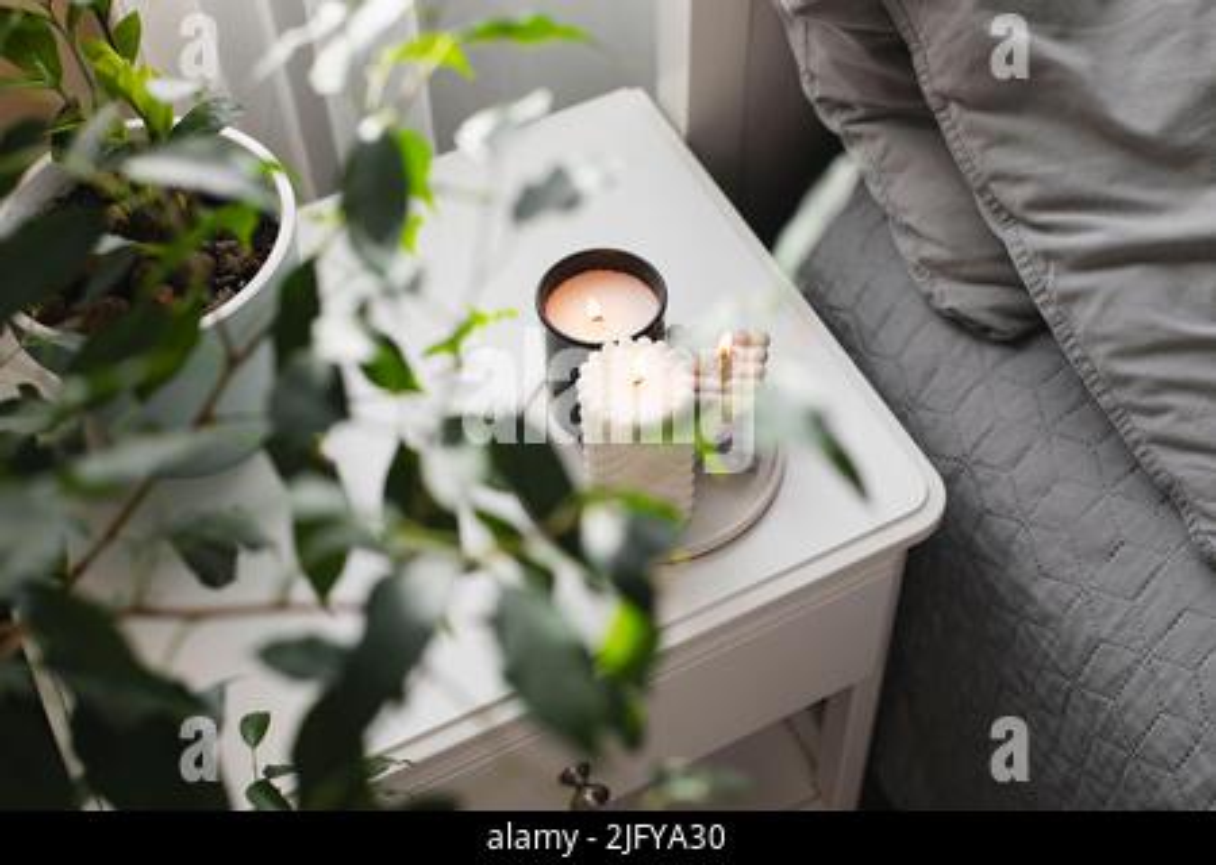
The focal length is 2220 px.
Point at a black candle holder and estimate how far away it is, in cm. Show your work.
Location: (574, 347)
Edges: (547, 379), (633, 255)
Size in pixels = √((633 - 547)² + (379 - 255)²) = 151 px
Real size ≈ 8.2 cm
Depth = focal length · real size / size in pixels = 2220 · 8.2 / 151 = 120.6 cm
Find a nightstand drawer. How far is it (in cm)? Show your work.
Location: (687, 698)
Edges: (385, 796), (893, 601)
Size in pixels = √((893 - 385)² + (796 - 601)²) = 544 px
Real size ≈ 31.1 cm
Depth = focal length · real size / size in pixels = 2220 · 31.1 / 544 = 126.9 cm
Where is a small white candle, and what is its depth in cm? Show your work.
Location: (639, 420)
Edges: (625, 341), (655, 496)
Size in pixels = √((655 - 625)² + (496 - 341)²) = 158 px
Real size ≈ 8.2 cm
Depth = focal length · real size / size in pixels = 2220 · 8.2 / 158 = 115.2 cm
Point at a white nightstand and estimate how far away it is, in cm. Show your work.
Location: (714, 604)
Edges: (228, 750), (860, 377)
Size in pixels = √((860 - 228)² + (750 - 377)²) = 734 px
Real size ≈ 41.6 cm
Depth = focal length · real size / size in pixels = 2220 · 41.6 / 734 = 125.8 cm
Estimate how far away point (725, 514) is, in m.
1.226
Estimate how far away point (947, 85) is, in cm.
123.0
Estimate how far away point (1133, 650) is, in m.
1.219
